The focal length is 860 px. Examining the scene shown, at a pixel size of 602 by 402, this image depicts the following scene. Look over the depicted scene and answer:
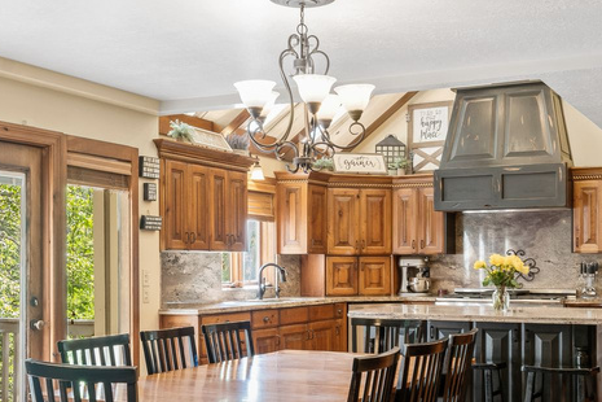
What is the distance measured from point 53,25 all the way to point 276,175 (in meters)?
5.00

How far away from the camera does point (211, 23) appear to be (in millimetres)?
4251

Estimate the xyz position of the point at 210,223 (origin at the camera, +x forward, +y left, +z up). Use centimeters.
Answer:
(718, 76, -20)

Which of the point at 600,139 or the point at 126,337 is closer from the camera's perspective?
the point at 126,337

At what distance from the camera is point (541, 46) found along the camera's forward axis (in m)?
4.75

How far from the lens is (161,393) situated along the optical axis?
121 inches

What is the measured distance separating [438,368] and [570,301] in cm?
554

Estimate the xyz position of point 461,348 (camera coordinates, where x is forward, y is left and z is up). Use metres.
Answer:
(3.68, -0.69, -0.64)

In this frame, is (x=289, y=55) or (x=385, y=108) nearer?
(x=289, y=55)

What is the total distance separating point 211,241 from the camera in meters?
7.17

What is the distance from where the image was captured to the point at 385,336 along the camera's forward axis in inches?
245

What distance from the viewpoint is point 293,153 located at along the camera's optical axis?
401cm

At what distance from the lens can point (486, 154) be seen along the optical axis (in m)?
8.52

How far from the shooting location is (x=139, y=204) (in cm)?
605

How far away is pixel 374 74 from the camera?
5.33 m

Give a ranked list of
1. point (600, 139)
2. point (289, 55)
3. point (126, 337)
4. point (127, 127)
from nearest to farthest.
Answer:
point (126, 337)
point (289, 55)
point (127, 127)
point (600, 139)

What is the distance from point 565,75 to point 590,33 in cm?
66

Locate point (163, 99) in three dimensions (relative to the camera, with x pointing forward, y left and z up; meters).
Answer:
(6.12, 0.97, 0.71)

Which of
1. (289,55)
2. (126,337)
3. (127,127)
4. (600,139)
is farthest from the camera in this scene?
(600,139)

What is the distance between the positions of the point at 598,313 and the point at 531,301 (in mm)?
3021

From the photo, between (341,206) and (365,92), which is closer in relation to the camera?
(365,92)

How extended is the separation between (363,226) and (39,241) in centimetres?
486

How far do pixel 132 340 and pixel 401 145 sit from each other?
16.3 ft
